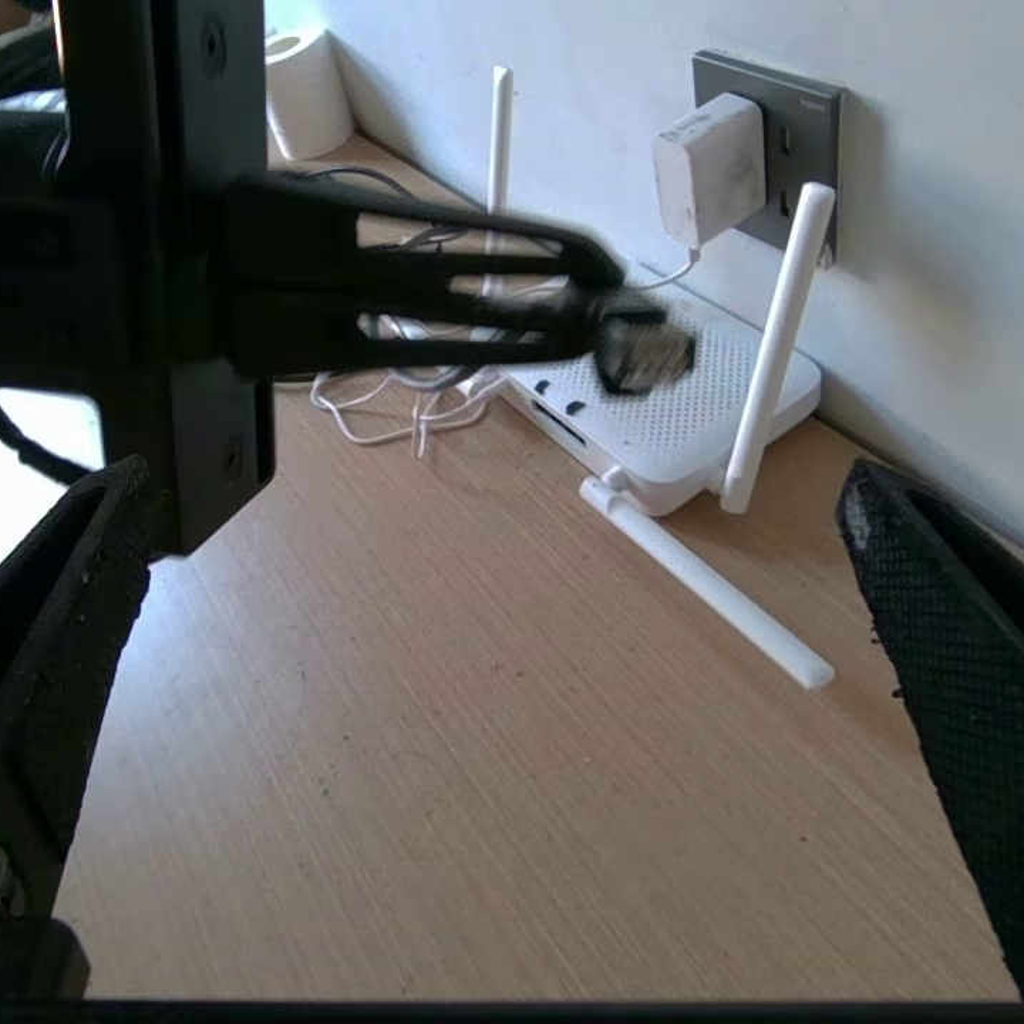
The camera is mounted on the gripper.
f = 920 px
gripper opening for the adapter: 5.2 cm
viewer distance to the router: 49.6 cm
